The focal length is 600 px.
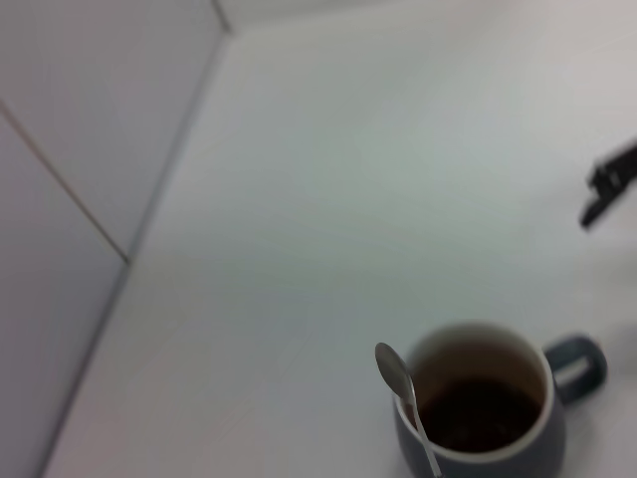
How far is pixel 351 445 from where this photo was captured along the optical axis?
15.45 inches

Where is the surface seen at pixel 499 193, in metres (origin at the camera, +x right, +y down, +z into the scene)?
(0.150, -0.038, 0.489)

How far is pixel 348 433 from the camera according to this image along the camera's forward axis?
398 mm

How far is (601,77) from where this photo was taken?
538 mm

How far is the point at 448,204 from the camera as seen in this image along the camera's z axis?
1.632 feet

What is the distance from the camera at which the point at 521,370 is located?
335 mm

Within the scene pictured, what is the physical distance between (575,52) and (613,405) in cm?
34.9

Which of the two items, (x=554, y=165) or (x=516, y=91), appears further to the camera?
(x=516, y=91)

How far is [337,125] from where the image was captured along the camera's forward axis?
0.60m

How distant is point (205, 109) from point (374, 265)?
0.32 m

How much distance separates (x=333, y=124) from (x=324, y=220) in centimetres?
12.6

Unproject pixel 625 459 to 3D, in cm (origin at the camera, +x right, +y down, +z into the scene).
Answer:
(17.5, 12.2, 34.2)

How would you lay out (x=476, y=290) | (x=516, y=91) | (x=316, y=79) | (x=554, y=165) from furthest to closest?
(x=316, y=79) → (x=516, y=91) → (x=554, y=165) → (x=476, y=290)

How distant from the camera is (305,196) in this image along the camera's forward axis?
552 mm

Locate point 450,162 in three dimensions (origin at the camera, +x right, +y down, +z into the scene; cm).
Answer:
(12.0, -6.8, 52.6)

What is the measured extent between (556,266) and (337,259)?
164mm

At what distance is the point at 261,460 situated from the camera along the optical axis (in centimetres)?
40.4

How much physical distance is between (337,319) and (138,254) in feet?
0.71

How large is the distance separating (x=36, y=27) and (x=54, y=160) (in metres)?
0.10

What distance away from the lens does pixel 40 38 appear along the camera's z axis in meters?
0.49

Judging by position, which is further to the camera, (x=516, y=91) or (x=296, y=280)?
(x=516, y=91)

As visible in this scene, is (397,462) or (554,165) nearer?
(397,462)

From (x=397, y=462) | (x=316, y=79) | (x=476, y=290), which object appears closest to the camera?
(x=397, y=462)
